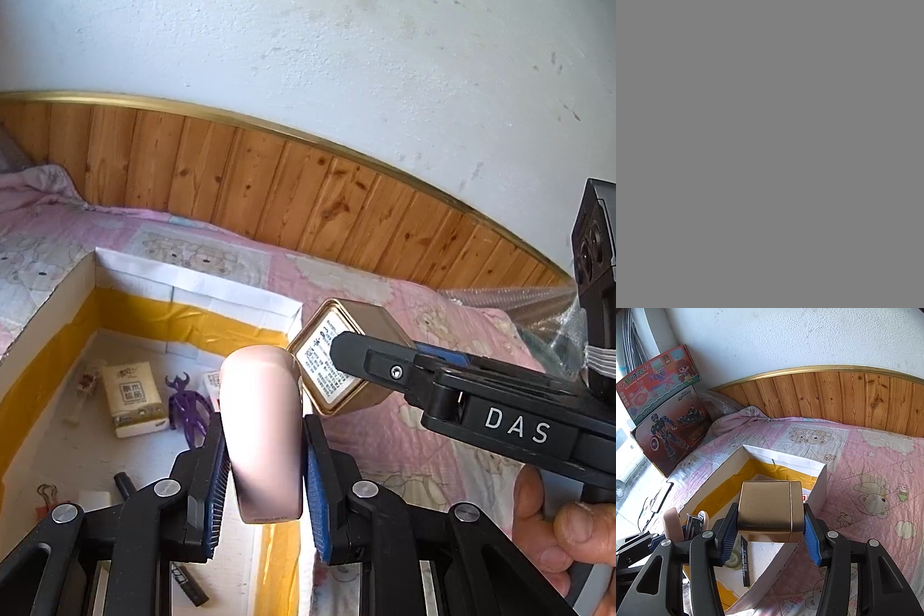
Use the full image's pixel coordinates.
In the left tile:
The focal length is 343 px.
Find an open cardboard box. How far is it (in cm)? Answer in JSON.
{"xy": [190, 292], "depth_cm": 33.5}
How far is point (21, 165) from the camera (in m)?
0.49
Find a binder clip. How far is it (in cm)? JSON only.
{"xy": [45, 494], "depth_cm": 23.5}
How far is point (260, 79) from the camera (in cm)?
46.1
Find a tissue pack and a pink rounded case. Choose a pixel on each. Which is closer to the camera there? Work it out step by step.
Tissue pack: at (132, 397), depth ≈ 31.1 cm
Pink rounded case: at (262, 422), depth ≈ 9.1 cm
Depths: 9.1 < 31.1
Closer to the camera: pink rounded case
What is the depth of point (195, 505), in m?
0.07
